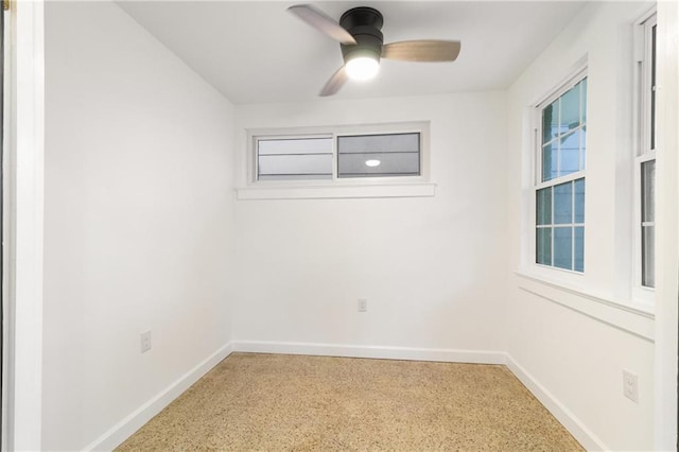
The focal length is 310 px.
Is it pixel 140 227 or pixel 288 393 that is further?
pixel 288 393

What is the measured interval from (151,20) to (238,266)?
2.01 meters

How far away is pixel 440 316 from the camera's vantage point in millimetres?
2752

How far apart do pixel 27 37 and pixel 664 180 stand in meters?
1.81

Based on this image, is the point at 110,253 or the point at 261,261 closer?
the point at 110,253

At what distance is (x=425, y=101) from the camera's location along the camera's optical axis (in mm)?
2764

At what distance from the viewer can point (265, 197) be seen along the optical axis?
2.95m

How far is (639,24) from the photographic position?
142 centimetres

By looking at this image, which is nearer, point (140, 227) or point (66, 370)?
point (66, 370)

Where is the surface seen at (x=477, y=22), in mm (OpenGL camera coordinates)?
(803, 1179, -1773)

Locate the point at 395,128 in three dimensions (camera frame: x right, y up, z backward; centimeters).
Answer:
(53, 92, -289)

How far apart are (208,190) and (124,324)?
1.20 m

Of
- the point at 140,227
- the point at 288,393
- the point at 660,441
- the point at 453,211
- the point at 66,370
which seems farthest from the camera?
the point at 453,211

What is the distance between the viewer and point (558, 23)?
1791 millimetres

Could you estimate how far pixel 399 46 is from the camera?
1681 millimetres

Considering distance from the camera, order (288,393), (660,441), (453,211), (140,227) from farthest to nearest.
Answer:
(453,211), (288,393), (140,227), (660,441)

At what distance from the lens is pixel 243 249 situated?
299cm

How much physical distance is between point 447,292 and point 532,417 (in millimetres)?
1061

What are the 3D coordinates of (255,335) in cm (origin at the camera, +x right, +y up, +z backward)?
(-82, -106, -296)

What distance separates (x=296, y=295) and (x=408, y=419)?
144 cm

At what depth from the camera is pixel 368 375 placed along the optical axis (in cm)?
246

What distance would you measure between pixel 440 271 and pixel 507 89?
5.49 ft

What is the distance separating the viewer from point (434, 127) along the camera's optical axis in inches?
109
